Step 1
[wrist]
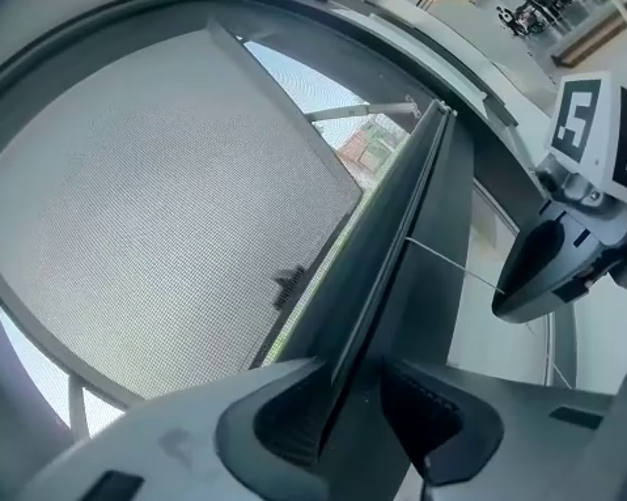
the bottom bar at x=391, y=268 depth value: 4.8 inches
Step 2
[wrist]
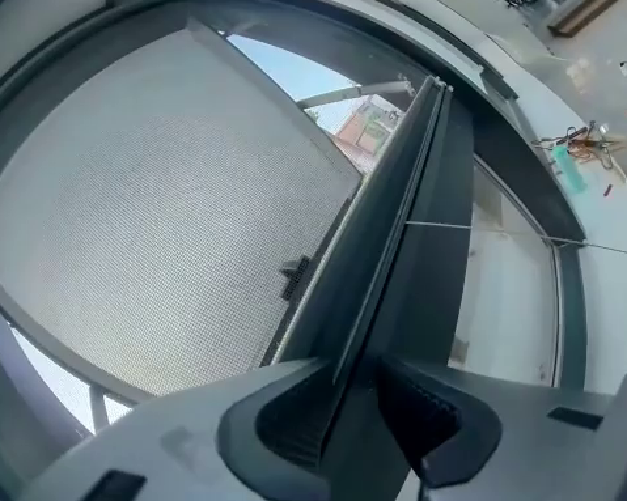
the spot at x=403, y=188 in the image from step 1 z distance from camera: 5.6 inches
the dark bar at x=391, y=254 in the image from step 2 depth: 4.9 inches
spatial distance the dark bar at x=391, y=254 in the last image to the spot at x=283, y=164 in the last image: 18.9 inches
